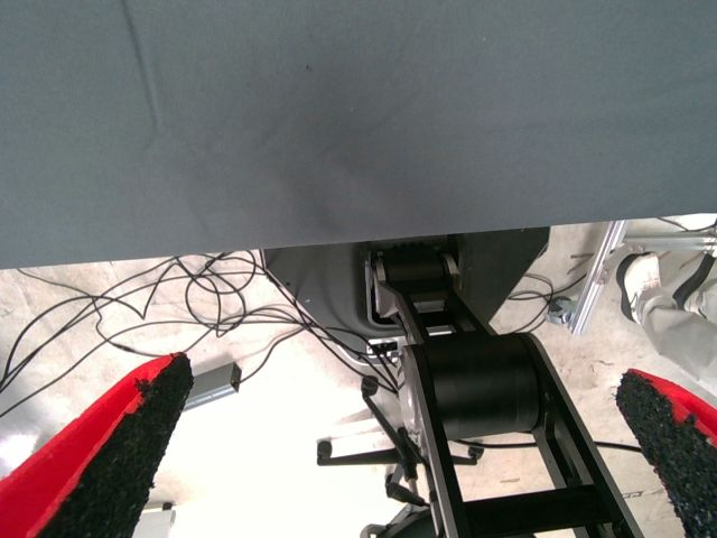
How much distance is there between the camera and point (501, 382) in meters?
0.503

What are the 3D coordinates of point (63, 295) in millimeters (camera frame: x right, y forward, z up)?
(-806, 1147, -58)

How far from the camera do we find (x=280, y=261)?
90.4 cm

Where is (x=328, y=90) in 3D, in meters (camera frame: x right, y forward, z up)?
(-0.017, 0.192, 0.081)

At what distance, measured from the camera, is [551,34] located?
0.190 meters

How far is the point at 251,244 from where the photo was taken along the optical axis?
0.228 meters

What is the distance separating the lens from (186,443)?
1527mm

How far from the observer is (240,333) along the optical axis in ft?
4.207

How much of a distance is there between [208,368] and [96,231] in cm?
122.3

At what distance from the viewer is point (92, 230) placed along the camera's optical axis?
0.700ft

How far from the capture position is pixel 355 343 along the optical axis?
3.391 feet

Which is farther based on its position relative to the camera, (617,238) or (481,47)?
(617,238)

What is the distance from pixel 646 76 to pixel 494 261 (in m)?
0.735

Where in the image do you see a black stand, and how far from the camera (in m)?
[471,381], 0.504 m

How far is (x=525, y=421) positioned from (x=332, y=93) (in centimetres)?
45.1

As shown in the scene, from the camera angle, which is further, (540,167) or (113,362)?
(113,362)

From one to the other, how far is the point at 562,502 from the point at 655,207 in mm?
286

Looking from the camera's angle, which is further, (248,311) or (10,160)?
(248,311)
